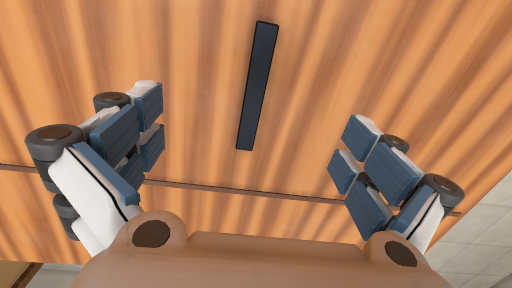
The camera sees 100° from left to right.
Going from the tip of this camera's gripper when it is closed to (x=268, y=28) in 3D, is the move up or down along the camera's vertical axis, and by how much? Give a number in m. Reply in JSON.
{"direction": "up", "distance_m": 0.088}

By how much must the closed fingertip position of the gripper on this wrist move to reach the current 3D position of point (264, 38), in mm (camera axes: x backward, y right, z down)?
(-37, 8, -81)

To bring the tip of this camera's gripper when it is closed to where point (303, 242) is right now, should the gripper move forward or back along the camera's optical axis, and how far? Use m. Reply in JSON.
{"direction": "back", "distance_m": 0.091}

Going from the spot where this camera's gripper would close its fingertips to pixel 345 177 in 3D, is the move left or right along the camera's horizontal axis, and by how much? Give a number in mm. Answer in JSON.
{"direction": "right", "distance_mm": 59}

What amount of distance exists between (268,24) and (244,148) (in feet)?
0.41

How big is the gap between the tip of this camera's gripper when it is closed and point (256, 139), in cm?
10.0

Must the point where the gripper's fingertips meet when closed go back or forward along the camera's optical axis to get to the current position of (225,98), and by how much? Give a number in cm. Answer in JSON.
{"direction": "forward", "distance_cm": 7.3}

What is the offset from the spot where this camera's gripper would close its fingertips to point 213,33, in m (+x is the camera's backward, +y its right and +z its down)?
(-0.040, -0.036, -0.088)

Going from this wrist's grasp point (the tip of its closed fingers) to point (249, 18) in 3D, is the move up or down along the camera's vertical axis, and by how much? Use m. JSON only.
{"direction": "up", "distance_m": 0.098}

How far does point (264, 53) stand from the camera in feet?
0.63

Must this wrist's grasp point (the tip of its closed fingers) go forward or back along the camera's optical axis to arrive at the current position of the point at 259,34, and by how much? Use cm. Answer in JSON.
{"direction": "forward", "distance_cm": 3.5}

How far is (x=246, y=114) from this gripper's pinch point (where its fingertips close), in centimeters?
7.8

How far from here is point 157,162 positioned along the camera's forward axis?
26.1cm

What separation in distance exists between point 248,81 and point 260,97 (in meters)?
0.02

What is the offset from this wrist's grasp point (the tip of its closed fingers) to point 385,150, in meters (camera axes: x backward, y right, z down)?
(0.039, 0.066, 0.012)

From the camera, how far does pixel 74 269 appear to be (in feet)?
6.04

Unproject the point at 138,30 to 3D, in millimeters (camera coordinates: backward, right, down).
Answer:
(-186, -101, -97)

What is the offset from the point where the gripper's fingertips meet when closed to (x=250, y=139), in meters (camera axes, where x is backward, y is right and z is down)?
(-0.091, -0.006, 0.004)

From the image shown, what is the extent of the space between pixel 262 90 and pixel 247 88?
0.01 metres

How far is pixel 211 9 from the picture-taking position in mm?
179
